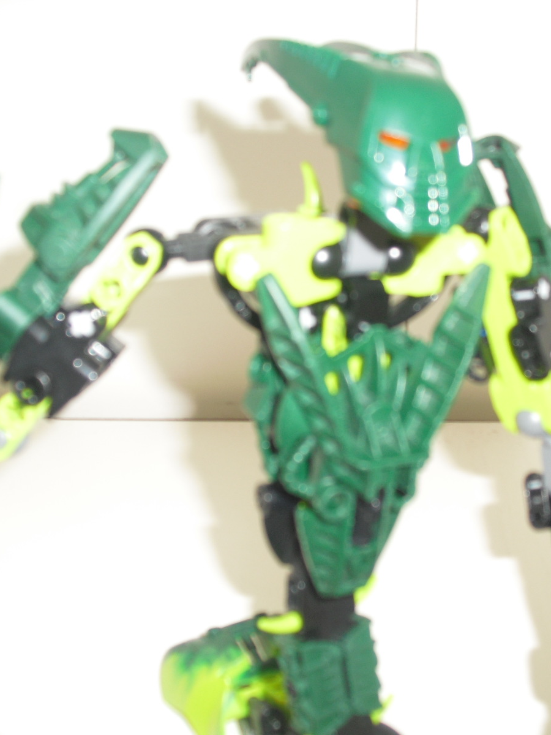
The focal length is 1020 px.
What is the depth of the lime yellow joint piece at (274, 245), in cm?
29.6
